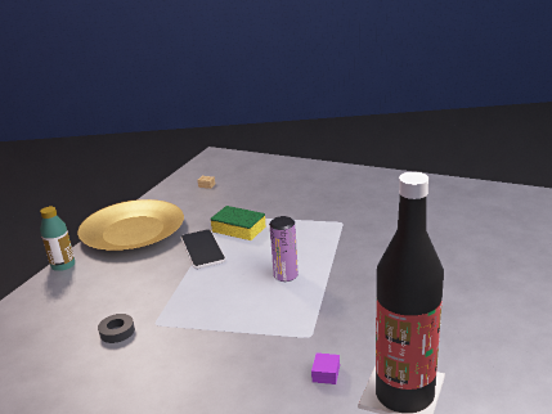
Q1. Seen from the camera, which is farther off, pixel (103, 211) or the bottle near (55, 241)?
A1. pixel (103, 211)

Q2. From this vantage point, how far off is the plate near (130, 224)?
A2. 1.58 m

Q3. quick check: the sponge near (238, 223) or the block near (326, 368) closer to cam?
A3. the block

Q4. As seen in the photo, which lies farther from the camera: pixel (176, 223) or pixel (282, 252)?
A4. pixel (176, 223)

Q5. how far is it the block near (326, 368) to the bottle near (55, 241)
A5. 0.69 m

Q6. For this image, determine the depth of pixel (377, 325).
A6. 0.72 m

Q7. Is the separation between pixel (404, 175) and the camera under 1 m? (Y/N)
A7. Y

